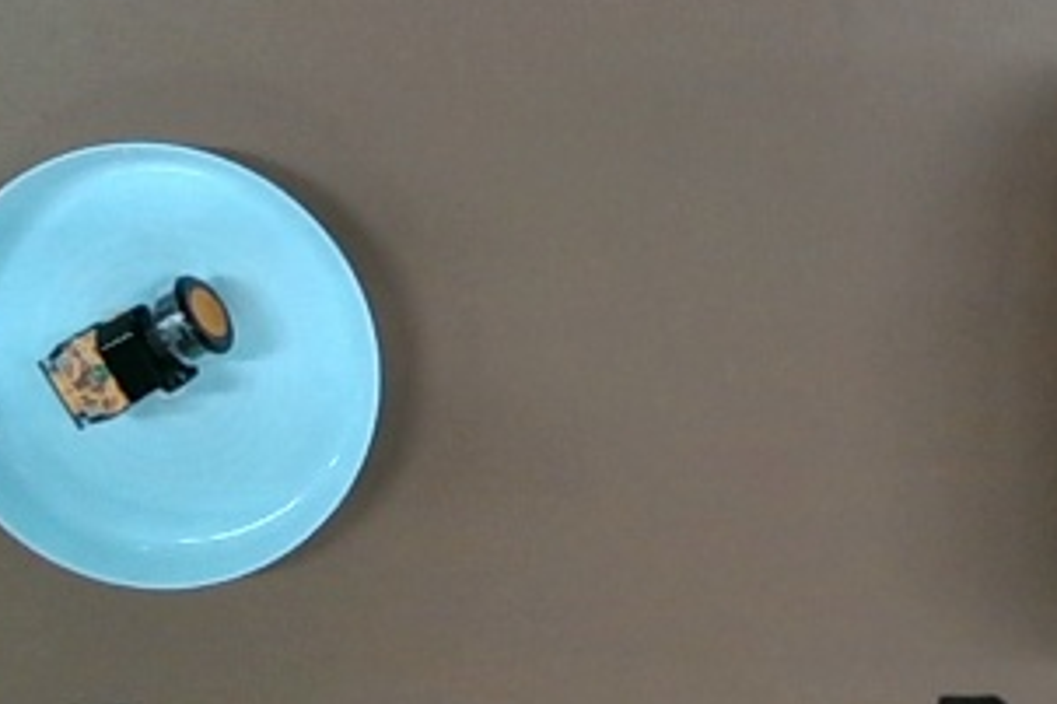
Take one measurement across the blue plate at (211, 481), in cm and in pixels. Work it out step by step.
True size ~ 18.4 cm
Edge pixels: (152, 145), (152, 586)
Apparent size = 586 - 145 = 441 px
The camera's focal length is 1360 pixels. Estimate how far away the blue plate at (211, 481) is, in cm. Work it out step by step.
Depth = focal length * true size / apparent size = 1360 * 18.4 / 441 = 56.7 cm
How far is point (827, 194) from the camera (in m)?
0.548
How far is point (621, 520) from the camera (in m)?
0.570
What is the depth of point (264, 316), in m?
0.557
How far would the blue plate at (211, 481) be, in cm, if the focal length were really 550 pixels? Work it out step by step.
Depth = focal length * true size / apparent size = 550 * 18.4 / 441 = 22.9 cm
